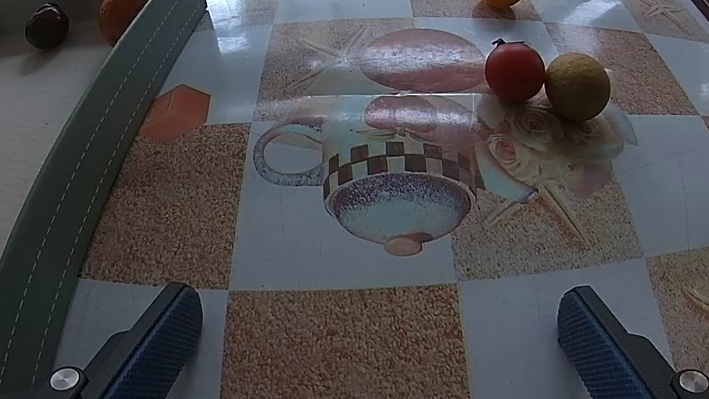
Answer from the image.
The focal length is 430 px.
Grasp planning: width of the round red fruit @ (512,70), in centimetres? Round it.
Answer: 2 centimetres.
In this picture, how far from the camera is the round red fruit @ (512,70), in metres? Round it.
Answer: 0.15 metres.
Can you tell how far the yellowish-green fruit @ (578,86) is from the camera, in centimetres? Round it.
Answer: 14 centimetres.
